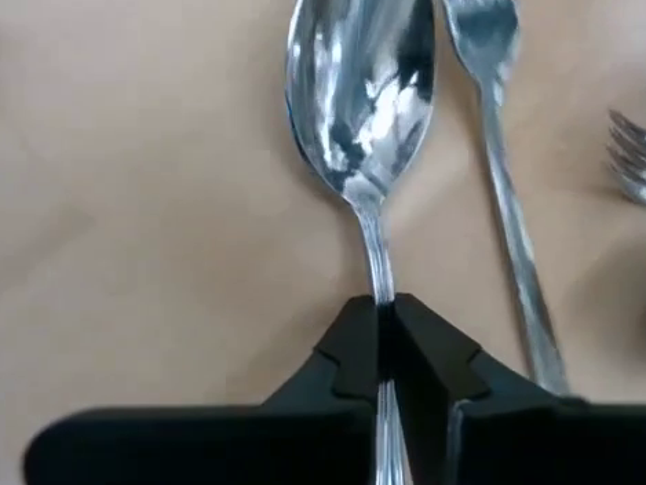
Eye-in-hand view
So how far away from us is the point at 186,119 in this picture (cm)? Answer: Around 10.3 centimetres.
Report the depth value at the point at 39,266. In cm, please. Answer: Around 9.6 centimetres.
Can you tell how far the point at 372,197 is from the camera (cm)? Answer: Around 10.7 centimetres.
How much distance lies between the point at 39,266 and the point at 609,72, point to point (cm)? Answer: Around 15.8 centimetres.
Seen from the camera, which is farther off, the point at 362,363 or the point at 609,72? Answer: The point at 609,72.
